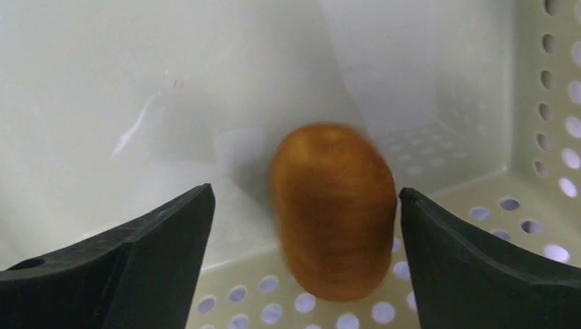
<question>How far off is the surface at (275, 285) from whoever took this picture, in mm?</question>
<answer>178 millimetres</answer>
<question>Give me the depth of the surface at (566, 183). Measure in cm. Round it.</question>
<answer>15 centimetres</answer>
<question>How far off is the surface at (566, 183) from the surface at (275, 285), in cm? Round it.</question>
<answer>13 centimetres</answer>
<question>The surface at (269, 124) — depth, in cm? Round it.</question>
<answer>16 centimetres</answer>
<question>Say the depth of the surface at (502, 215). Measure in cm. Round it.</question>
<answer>17 centimetres</answer>
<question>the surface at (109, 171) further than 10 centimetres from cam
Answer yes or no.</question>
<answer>yes</answer>
